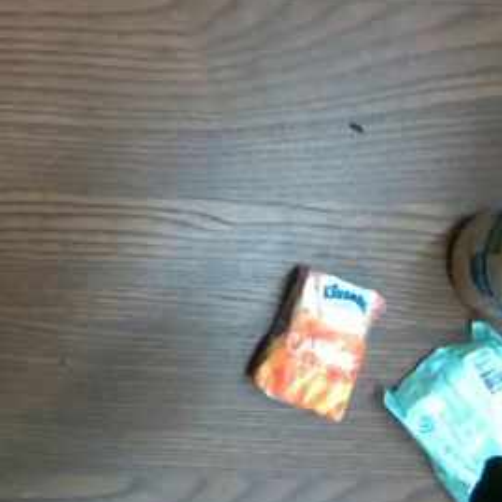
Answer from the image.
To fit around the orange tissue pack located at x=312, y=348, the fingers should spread 4.9 cm.
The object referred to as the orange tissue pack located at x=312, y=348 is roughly 7.2 cm long.
